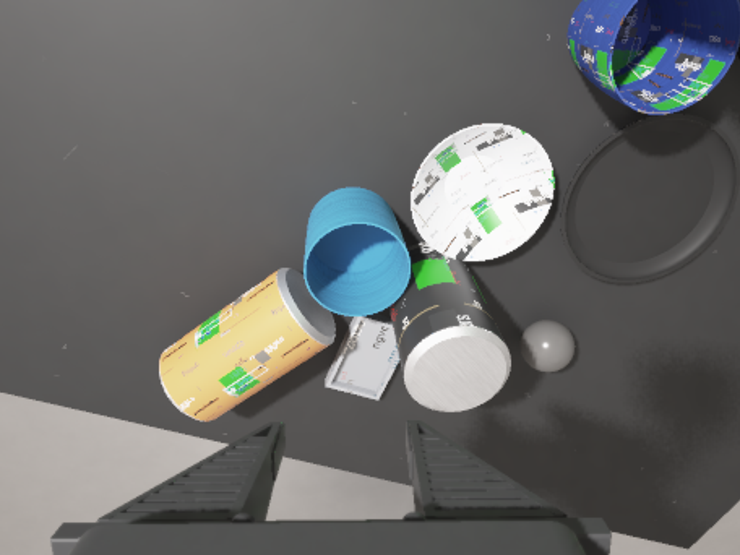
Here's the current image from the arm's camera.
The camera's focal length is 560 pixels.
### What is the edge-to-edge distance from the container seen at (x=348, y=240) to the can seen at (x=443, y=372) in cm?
0.4

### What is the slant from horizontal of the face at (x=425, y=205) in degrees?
42

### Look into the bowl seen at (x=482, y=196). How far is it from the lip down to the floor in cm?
2.4

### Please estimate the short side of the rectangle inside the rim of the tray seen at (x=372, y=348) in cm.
4.3

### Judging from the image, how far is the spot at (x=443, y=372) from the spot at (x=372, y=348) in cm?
14.1

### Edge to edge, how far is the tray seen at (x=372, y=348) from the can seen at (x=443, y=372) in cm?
1.1

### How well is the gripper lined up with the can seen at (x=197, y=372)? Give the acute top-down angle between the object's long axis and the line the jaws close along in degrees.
35

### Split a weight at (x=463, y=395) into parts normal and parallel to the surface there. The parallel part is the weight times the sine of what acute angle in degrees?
0

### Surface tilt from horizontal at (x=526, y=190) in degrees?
41

